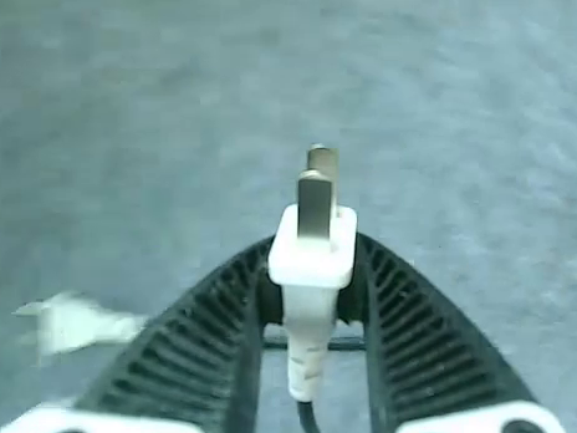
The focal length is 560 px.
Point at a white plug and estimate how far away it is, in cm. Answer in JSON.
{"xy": [310, 259], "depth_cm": 11.3}
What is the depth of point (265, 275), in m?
0.112
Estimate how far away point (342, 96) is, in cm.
22.4
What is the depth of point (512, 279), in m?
0.224
